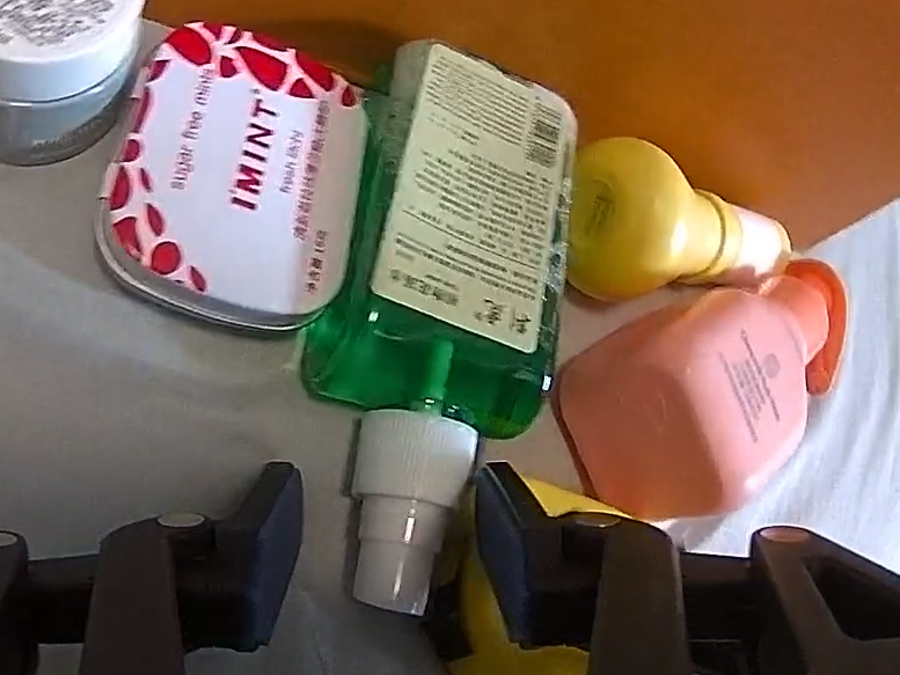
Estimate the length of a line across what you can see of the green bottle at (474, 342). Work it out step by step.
Physical span ~ 4.5 cm
Edges: (333, 302), (553, 365)
Span in the image = sqrt((553 - 333)**2 + (365 - 302)**2) = 229 px
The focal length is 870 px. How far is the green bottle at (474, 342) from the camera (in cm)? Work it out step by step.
Depth = focal length * physical span / span in the image = 870 * 4.5 / 229 = 17.1 cm
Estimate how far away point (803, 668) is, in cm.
6.7
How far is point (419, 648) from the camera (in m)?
0.16
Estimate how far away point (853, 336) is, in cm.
26.9
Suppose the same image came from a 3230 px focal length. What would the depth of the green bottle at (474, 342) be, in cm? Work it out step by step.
Depth = focal length * physical span / span in the image = 3230 * 4.5 / 229 = 63.5 cm
